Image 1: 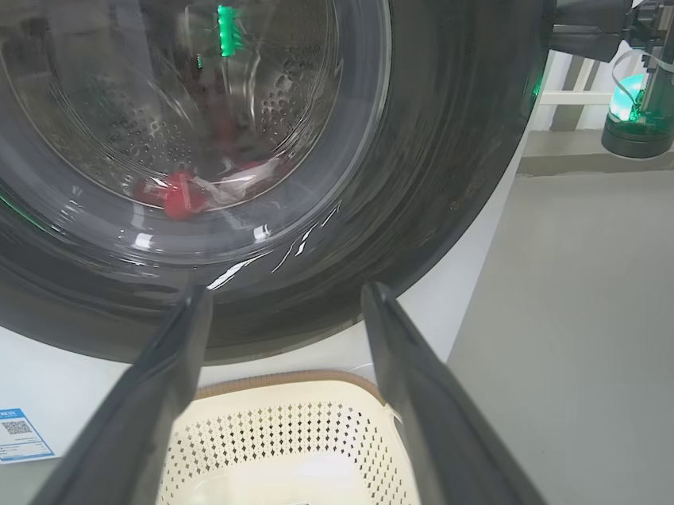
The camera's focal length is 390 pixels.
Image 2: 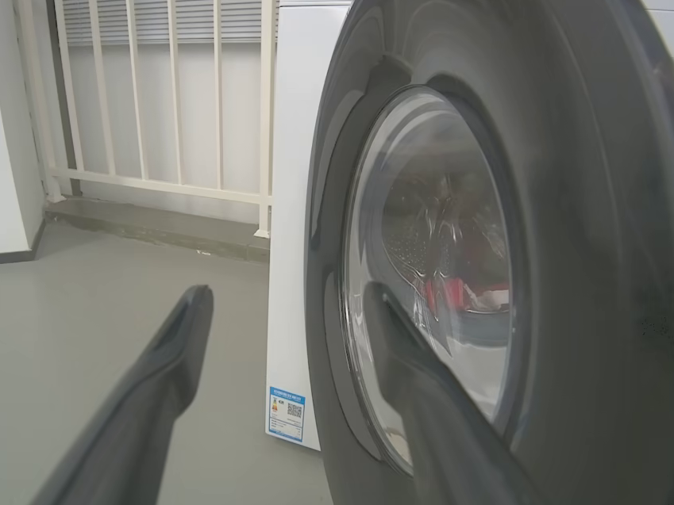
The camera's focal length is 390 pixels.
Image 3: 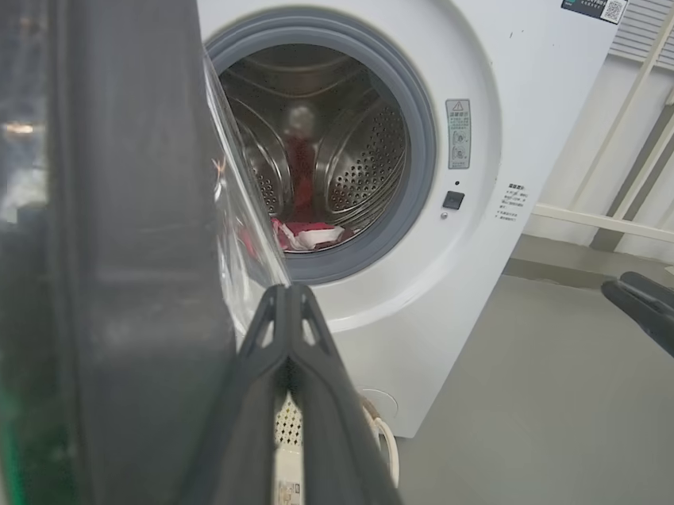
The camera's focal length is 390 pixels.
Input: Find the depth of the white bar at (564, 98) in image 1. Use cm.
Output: Approx. 144.7 cm.
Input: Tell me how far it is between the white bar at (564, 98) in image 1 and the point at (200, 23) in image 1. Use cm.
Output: Approx. 150.1 cm.
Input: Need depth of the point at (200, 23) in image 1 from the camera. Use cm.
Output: Approx. 30.1 cm.
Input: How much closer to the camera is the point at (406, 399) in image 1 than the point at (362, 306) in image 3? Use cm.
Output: 51.7 cm.
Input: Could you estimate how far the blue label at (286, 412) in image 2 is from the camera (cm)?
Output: Approx. 69.0 cm.
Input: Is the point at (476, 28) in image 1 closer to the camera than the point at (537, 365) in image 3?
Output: Yes.
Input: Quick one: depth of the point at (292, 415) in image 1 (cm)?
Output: Approx. 48.6 cm.
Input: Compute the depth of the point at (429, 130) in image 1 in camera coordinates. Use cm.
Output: Approx. 30.0 cm.
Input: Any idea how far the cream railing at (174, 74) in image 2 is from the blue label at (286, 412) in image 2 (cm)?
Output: Approx. 133.9 cm.
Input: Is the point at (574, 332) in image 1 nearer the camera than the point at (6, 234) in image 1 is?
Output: No.
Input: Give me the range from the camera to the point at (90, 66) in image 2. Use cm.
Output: Approx. 151.4 cm.
